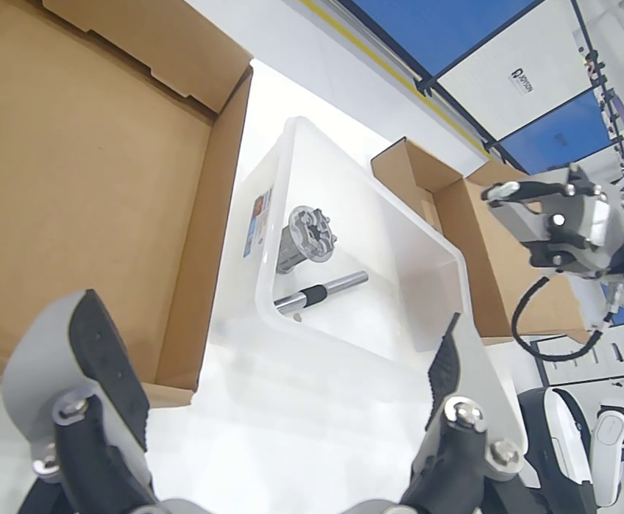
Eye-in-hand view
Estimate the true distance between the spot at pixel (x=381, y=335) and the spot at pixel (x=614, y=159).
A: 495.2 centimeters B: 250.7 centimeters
A
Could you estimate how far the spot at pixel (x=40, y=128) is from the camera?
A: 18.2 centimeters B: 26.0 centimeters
B
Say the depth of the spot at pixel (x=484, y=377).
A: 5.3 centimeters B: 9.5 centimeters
B
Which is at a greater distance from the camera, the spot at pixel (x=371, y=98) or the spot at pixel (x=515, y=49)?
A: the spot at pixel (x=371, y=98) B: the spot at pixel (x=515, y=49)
B
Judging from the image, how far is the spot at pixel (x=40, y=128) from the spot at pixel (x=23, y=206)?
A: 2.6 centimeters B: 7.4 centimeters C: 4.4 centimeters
B
